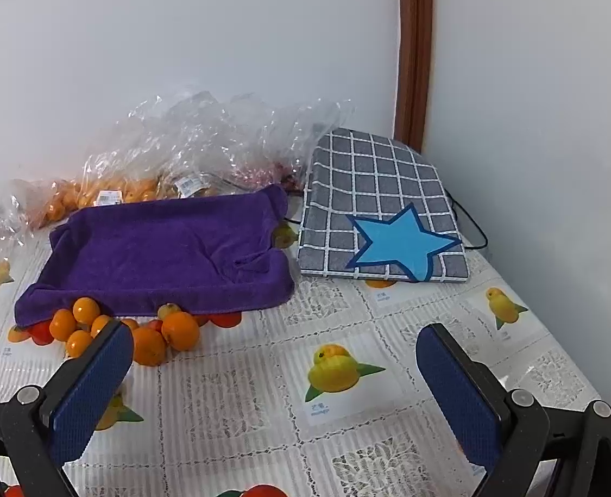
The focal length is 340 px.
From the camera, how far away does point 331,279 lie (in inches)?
16.95

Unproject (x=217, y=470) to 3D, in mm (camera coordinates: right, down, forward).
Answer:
(-71, 194, 237)

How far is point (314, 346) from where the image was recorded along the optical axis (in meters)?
0.351

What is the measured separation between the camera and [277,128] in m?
0.501

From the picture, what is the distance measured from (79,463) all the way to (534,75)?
0.759m

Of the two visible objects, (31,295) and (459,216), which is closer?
(31,295)

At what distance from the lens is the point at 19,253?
42.9 centimetres

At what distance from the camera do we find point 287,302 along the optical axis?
0.400 metres

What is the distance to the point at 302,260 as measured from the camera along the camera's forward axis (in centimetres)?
42.8

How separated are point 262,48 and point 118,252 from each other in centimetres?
45.9

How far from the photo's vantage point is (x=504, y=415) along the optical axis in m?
0.064

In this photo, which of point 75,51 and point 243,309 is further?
point 75,51

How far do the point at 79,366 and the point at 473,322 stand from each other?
0.401 metres

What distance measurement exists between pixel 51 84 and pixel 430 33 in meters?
0.790

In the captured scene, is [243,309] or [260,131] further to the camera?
[260,131]

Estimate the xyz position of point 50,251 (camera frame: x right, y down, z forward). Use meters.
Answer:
(-0.426, 0.012, 0.443)

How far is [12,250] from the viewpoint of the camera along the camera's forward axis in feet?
1.379

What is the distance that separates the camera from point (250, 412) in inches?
11.17

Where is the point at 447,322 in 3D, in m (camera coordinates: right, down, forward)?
(0.172, 0.090, 0.372)

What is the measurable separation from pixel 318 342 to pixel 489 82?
1.701ft

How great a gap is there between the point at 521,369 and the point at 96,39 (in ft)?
2.756
